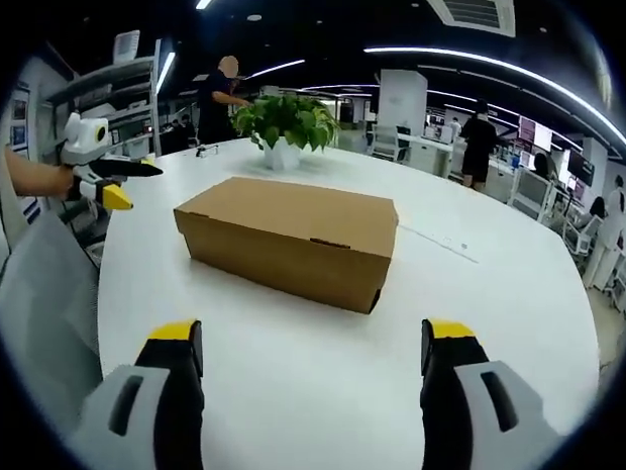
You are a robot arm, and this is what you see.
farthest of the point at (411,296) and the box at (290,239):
The point at (411,296)
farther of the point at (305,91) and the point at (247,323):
The point at (305,91)
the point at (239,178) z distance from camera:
37.4 centimeters
